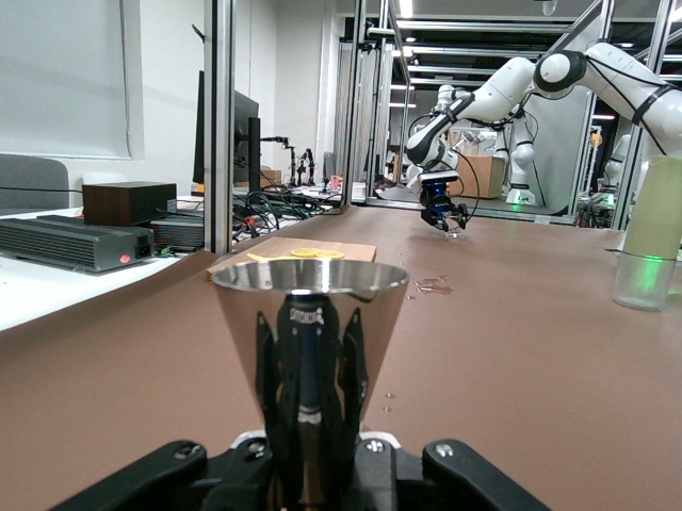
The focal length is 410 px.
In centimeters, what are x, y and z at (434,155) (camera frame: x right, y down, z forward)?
(28.5, -33.1, 131.3)

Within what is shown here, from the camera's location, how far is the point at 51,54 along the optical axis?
238.2 centimetres

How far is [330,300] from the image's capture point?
0.088 metres

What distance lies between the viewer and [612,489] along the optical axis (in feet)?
0.846

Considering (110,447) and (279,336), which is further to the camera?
(110,447)

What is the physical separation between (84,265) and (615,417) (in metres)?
0.712

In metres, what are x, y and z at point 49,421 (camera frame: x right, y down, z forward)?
(-0.205, 0.112, 0.284)

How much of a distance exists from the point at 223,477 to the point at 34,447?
0.785 ft

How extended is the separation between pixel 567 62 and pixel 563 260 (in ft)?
1.653

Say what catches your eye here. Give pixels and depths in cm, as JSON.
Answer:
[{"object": "cup", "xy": [309, 320], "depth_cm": 8.8}]

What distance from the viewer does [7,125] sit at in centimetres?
214.4

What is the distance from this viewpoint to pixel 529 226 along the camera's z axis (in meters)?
1.669

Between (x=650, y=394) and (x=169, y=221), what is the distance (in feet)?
2.591

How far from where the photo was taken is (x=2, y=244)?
0.701 m

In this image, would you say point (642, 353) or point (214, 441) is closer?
point (214, 441)

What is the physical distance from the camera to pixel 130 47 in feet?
9.690

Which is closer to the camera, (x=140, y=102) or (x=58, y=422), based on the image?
(x=58, y=422)

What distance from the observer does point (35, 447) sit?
258 millimetres
